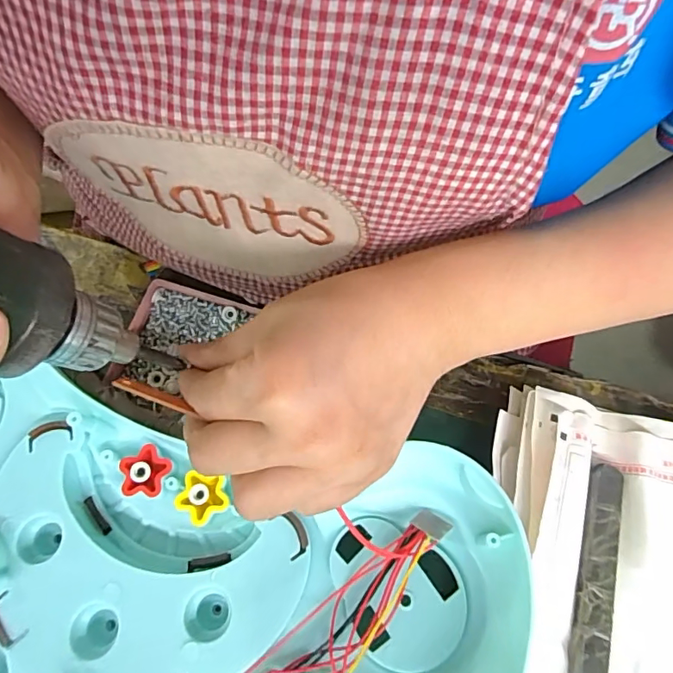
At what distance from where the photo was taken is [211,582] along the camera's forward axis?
228 mm

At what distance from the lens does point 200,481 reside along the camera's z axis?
0.255 metres

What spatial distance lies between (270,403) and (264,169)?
8.4cm

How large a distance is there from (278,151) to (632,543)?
25.8 centimetres

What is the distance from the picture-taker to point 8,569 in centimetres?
23.2

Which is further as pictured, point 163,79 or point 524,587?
point 524,587

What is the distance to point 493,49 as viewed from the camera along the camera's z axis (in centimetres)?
12.9

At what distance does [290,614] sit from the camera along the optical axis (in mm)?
225

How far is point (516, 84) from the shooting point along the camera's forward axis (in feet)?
0.447

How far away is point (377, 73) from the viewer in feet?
0.445

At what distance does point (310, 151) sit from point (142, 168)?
7.4cm

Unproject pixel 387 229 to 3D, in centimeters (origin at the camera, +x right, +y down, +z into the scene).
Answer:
(2.0, -4.3, 19.5)

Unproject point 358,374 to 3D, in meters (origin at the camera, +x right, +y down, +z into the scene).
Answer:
(0.008, 0.013, 0.172)

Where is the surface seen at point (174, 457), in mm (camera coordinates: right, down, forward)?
(-87, 65, 267)

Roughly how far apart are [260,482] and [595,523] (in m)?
0.187

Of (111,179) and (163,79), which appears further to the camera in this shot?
(111,179)

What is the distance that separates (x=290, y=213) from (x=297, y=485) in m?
0.106

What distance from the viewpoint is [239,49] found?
138mm

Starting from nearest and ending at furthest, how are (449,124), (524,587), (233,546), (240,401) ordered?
(449,124), (240,401), (524,587), (233,546)

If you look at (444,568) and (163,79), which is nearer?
(163,79)

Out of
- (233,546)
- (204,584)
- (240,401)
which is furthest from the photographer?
(233,546)

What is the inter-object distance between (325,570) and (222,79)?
0.675 feet

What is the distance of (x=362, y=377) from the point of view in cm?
17.3
